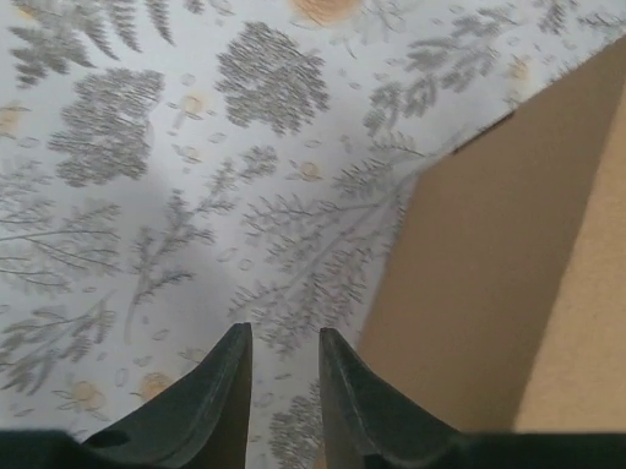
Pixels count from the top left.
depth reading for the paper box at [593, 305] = 11.2 cm
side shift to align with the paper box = right 6.6 cm
